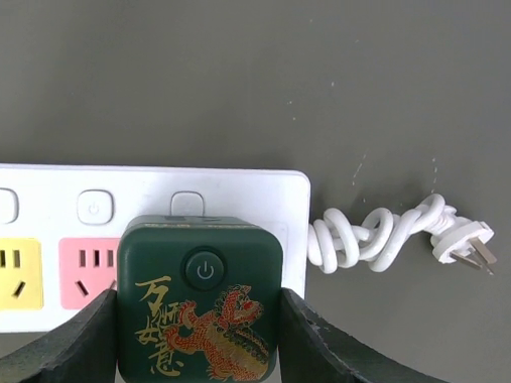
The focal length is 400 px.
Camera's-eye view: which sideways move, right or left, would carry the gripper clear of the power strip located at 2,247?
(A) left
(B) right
(B)
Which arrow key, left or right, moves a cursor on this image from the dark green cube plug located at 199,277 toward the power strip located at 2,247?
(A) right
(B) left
(B)
